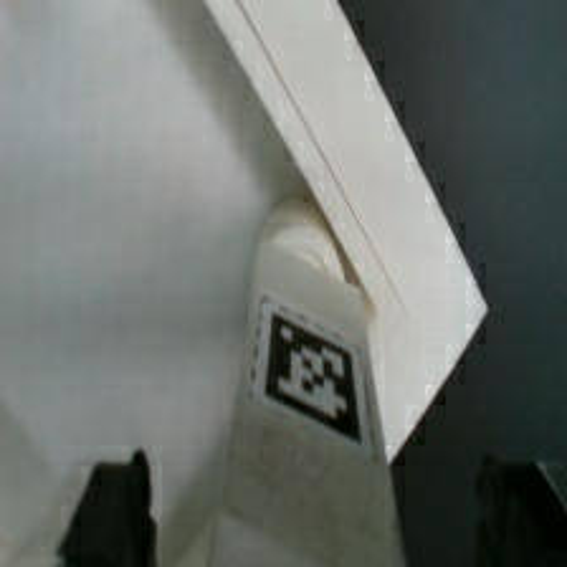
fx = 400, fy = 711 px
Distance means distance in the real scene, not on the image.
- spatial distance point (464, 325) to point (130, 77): 12.6 cm
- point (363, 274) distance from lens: 13.0 cm
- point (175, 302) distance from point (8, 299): 6.3 cm
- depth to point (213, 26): 14.1 cm
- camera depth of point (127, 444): 16.5 cm
